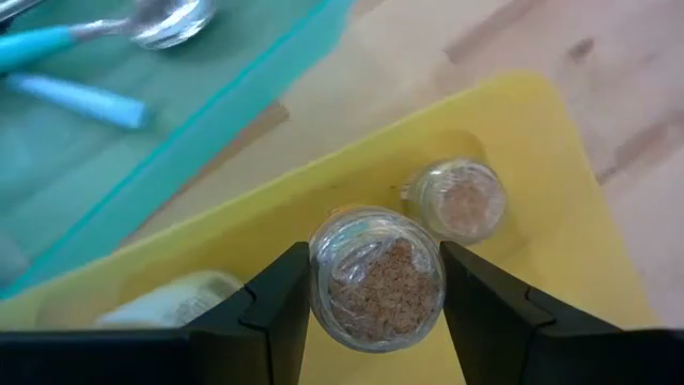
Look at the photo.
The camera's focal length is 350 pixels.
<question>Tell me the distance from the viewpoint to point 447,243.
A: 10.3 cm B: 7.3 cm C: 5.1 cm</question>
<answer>A</answer>
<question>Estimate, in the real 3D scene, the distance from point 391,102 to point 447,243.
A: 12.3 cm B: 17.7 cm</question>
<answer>A</answer>
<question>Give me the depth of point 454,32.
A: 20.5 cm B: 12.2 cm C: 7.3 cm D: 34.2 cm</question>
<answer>A</answer>
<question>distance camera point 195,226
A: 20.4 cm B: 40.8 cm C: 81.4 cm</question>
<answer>A</answer>
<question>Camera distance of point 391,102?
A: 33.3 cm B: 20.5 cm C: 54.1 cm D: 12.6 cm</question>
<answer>B</answer>
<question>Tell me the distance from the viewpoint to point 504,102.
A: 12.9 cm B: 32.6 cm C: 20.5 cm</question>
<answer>C</answer>
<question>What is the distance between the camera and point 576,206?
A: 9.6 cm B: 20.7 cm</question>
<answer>B</answer>
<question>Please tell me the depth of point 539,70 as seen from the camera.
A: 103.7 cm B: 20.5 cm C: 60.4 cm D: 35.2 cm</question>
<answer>B</answer>
